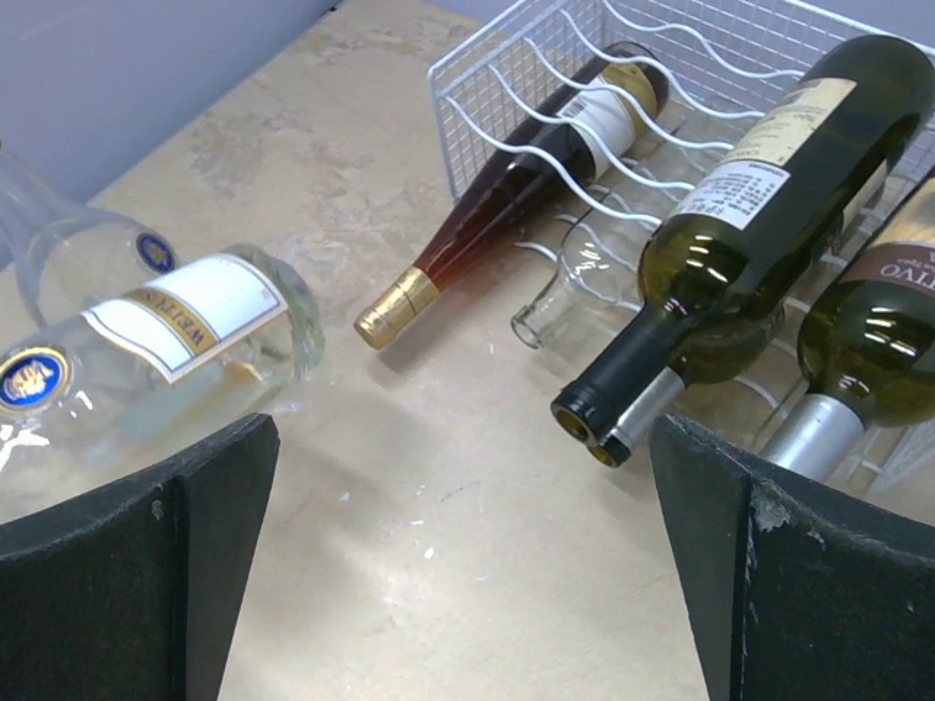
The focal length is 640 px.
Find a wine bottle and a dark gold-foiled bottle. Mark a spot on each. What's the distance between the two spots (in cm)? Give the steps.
Wine bottle: pixel (751, 225), depth ≈ 30.1 cm
Dark gold-foiled bottle: pixel (919, 313), depth ≈ 26.8 cm
Difference in the image plane ≈ 7.3 cm
Depth difference = 30.1 - 26.8 = 3.3 cm
Distance = sqrt(difference in the image plane^2 + depth difference^2) = sqrt(7.3^2 + 3.3^2) = 8.0 cm
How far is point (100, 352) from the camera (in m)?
0.27
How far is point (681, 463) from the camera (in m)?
0.13
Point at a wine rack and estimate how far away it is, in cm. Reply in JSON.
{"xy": [734, 47], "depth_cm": 46.1}
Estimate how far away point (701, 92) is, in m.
0.52
